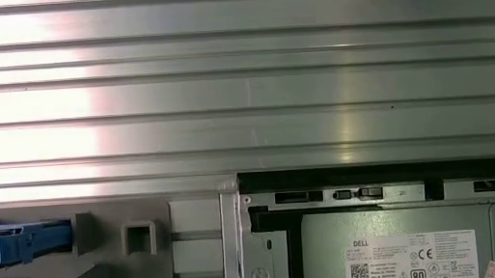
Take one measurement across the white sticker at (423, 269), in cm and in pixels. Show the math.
True size ≈ 7.6 cm
Edges: (347, 275), (478, 266)
Size in pixels = √((478 − 347)² + (275 − 266)²) = 131 px
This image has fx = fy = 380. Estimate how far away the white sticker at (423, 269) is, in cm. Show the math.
Distance = focal length × true size ÷ size in pixels = 380 × 7.6 ÷ 131 = 22.0 cm
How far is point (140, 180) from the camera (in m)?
0.380
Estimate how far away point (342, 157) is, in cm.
37.8
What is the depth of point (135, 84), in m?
0.382
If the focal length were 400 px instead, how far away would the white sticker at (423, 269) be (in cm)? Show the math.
Distance = focal length × true size ÷ size in pixels = 400 × 7.6 ÷ 131 = 23.2 cm
